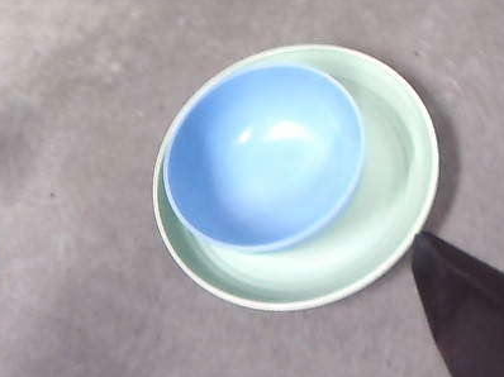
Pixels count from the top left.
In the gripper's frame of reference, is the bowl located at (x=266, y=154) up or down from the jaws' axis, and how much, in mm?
down 113

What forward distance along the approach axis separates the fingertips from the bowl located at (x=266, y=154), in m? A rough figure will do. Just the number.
0.29

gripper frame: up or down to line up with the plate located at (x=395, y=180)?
down

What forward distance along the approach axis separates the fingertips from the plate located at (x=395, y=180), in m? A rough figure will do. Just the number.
0.24

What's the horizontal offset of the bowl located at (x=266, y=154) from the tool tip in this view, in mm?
right 48

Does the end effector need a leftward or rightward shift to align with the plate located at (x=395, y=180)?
right

